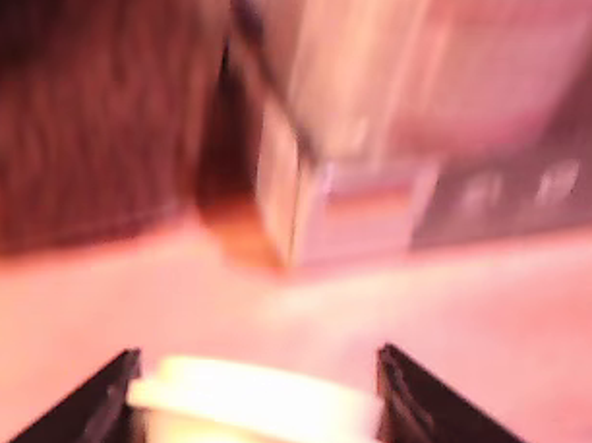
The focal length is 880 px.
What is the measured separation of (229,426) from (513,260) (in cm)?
22.3

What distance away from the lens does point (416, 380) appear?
0.393 feet

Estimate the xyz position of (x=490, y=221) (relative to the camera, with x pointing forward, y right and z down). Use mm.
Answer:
(291, 62, 0)

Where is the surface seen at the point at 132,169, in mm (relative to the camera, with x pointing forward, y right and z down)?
(259, -49, -16)

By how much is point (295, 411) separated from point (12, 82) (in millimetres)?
150

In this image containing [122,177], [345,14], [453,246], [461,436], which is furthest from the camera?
[453,246]

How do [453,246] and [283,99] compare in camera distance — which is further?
[453,246]

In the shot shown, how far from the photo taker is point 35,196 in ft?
0.830

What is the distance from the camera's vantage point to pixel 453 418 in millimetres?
108

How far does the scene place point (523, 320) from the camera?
11.45 inches

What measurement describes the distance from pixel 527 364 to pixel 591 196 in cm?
6.0

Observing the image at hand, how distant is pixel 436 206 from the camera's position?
0.898 feet

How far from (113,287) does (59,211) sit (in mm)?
30

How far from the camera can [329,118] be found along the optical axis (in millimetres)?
247

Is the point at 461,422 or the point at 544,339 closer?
the point at 461,422

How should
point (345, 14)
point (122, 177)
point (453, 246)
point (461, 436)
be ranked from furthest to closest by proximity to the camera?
point (453, 246)
point (122, 177)
point (345, 14)
point (461, 436)

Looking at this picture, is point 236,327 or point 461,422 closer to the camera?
point 461,422

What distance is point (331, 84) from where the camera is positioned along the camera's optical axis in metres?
0.241

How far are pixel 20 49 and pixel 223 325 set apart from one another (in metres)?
0.107

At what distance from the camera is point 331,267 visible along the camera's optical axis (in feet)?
0.943

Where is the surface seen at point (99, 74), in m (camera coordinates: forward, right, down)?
(0.225, -0.051, -0.039)

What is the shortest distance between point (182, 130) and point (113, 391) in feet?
0.488

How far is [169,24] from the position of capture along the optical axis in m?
0.222
